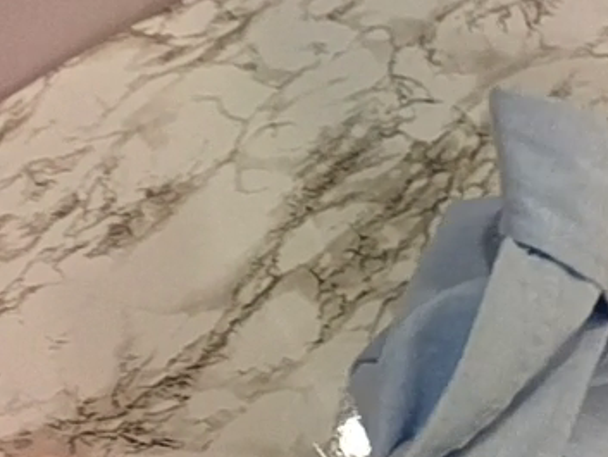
Estimate depth: the spot at [350, 456]. Answer: 32.4 centimeters
Who's closer to the camera, the spot at [28, 35] or the spot at [162, 294]? Answer: the spot at [162, 294]
Is the spot at [121, 157] further back in the scene than the spot at [269, 350]? Answer: yes
